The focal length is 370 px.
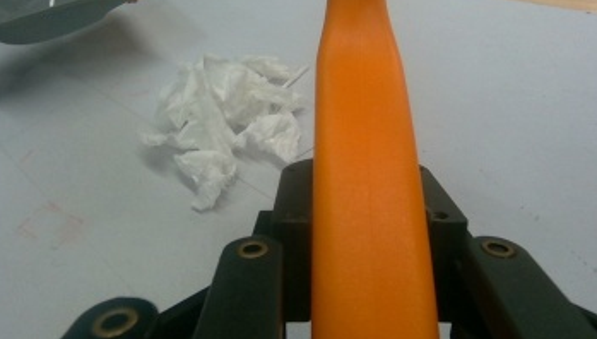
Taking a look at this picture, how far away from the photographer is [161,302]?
0.683 feet

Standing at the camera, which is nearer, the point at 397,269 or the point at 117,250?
the point at 397,269

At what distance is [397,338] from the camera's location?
0.062 m

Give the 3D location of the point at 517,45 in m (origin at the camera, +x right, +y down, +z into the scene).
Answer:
(0.182, -0.103, 0.296)

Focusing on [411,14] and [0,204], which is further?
[411,14]

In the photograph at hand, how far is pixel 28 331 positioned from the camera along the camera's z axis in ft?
0.698

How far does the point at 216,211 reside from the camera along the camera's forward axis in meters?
0.243

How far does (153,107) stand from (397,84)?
288mm

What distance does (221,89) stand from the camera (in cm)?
26.2

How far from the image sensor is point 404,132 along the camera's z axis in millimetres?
83

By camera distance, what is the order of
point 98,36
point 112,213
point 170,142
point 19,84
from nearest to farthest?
point 112,213
point 170,142
point 19,84
point 98,36

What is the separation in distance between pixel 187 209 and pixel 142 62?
213mm

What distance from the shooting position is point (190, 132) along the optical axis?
0.269 m

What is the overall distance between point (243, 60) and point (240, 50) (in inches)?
1.79

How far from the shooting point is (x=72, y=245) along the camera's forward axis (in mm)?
246

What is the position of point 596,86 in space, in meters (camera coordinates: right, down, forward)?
(0.212, -0.059, 0.250)

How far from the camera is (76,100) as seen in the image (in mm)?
363

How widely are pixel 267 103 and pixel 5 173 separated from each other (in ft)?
0.720

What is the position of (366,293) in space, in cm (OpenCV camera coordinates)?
(1.2, 2.2, 6.6)

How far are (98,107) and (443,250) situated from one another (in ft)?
1.154

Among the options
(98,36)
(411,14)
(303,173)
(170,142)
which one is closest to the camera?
(303,173)

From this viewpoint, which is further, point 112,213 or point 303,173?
point 112,213
